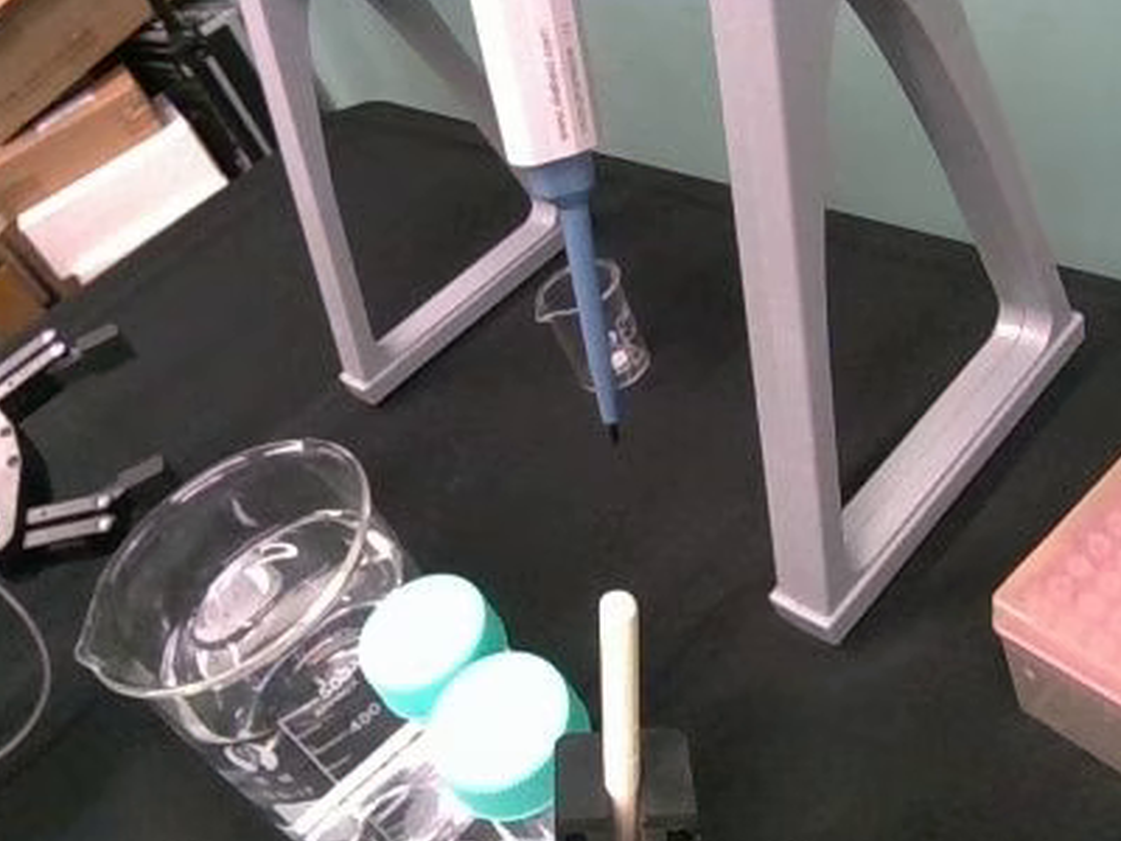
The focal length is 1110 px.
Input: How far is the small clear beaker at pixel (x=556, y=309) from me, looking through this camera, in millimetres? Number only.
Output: 505
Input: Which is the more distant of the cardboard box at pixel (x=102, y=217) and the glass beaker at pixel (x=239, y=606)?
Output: cardboard box
